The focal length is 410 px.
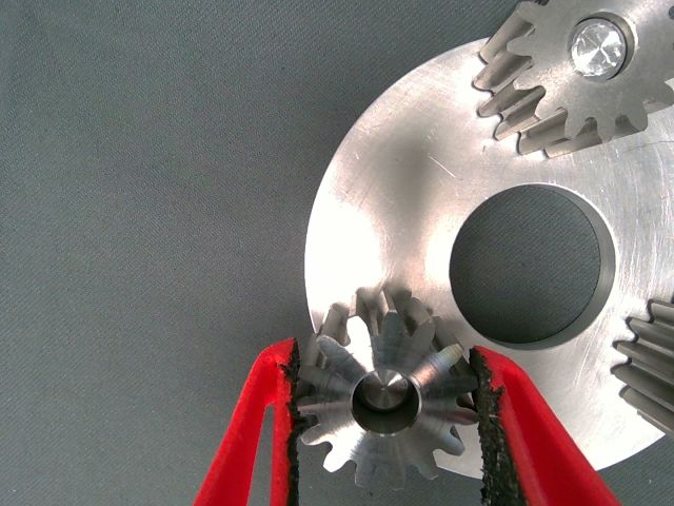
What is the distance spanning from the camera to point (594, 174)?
0.115 metres

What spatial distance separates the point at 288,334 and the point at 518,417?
73mm

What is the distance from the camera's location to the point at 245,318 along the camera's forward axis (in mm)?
128

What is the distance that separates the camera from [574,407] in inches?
4.81

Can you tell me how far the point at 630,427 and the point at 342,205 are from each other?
4.28 inches

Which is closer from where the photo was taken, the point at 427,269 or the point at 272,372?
the point at 272,372

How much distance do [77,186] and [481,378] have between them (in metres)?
0.126

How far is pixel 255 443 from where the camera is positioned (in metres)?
0.073

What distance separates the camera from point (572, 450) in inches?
2.56

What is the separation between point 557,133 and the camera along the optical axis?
0.314 feet

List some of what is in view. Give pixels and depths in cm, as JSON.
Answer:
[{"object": "disc", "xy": [390, 221], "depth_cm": 11.7}, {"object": "carrier pin", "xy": [385, 392], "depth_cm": 9.0}]

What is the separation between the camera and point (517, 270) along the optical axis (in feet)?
0.412

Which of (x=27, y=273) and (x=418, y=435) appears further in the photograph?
(x=27, y=273)

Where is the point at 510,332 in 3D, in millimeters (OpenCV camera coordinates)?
(52, 23, 127)

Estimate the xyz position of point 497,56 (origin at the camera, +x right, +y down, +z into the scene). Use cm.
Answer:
(3.9, -5.1, 10.3)

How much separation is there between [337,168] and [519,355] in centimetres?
7.7

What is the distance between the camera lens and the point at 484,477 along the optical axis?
0.254 feet
